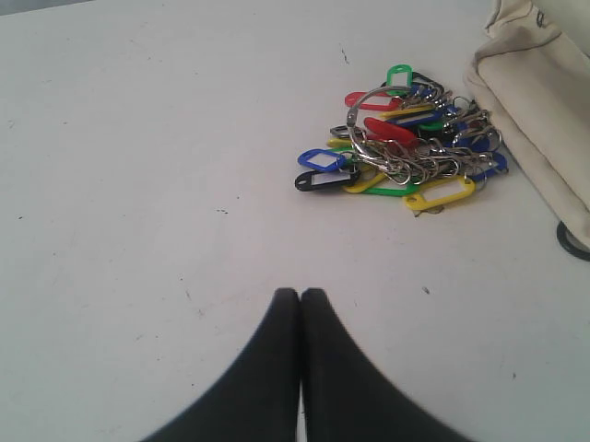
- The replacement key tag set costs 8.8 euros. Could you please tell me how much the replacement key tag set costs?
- 8.8 euros
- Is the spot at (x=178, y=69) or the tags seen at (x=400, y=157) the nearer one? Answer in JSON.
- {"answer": "tags seen at (x=400, y=157)"}
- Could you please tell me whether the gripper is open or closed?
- The gripper looks closed, as its two dark fingertips are together.
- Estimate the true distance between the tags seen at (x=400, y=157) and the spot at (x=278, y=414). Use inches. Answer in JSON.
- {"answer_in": 11}
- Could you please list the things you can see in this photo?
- There is a pile of colourful key tags with metal rings, some cream fabric with a dark ring by it, and a dark pointed gripper on a pale surface.
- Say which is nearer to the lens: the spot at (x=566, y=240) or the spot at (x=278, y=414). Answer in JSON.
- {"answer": "spot at (x=278, y=414)"}
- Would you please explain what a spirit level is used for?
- A spirit level is used to check whether a surface is perfectly horizontal or vertical.
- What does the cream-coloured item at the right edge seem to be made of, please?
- Woven fabric, perhaps canvas
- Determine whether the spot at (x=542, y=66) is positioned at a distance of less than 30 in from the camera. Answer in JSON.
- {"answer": true}
